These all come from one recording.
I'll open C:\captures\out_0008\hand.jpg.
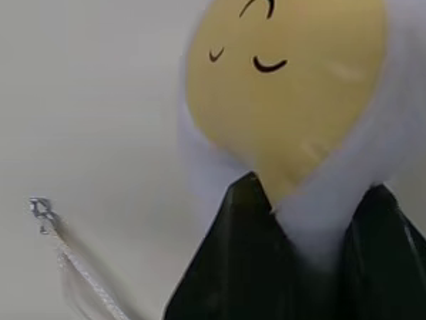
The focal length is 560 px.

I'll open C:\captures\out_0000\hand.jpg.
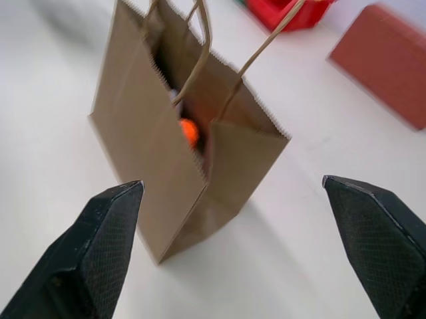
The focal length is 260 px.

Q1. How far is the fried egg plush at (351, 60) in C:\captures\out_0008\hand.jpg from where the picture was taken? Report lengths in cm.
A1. About 7.0 centimetres from the camera.

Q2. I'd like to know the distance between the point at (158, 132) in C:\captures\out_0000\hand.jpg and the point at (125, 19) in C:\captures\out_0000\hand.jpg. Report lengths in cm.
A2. Best guess: 9.8 centimetres.

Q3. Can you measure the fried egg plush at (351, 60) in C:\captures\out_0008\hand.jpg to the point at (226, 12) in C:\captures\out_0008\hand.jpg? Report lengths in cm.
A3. 3.0 centimetres

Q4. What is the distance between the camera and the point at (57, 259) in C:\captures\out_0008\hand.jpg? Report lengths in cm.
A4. About 13.3 centimetres.

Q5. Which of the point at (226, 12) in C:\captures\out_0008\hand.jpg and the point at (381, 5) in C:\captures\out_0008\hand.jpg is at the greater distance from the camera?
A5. The point at (226, 12) in C:\captures\out_0008\hand.jpg sits farther back.

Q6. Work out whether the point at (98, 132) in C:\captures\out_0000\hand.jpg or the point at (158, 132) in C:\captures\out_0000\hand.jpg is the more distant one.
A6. the point at (98, 132) in C:\captures\out_0000\hand.jpg

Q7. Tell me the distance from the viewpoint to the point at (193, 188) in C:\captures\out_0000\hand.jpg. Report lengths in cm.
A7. About 17.2 centimetres from the camera.

